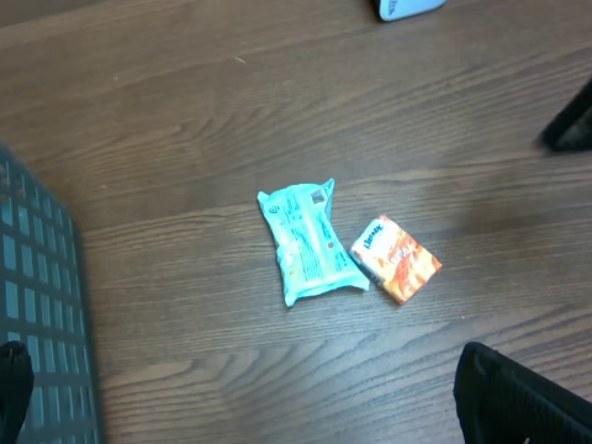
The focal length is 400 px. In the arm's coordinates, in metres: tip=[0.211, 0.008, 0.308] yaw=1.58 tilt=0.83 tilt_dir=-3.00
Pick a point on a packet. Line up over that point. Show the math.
Packet: pixel (318, 269)
Going straight down, the gripper lands at: (280, 374)
Offset right in the picture ≈ 0.040 m
Offset up in the picture ≈ 0.097 m
Picture right, in the arm's axes = (cos(yaw), sin(yaw)) = (cos(1.58), sin(1.58)) = (-0.009, 1.000)
Picture up, in the arm's axes = (-sin(yaw), cos(yaw)) = (-1.000, -0.009)
Move = offset right · picture right + offset up · picture up = 0.040 · (-0.009, 1.000) + 0.097 · (-1.000, -0.009) = (-0.097, 0.039) m
Goal = tip + move = (0.211, 0.008) + (-0.097, 0.039) = (0.114, 0.047) m
Length of the move = √((-0.097)² + 0.039²) = 0.105 m
Lined up already (within 0.02 m)? 0.105 ≥ 0.02, so no
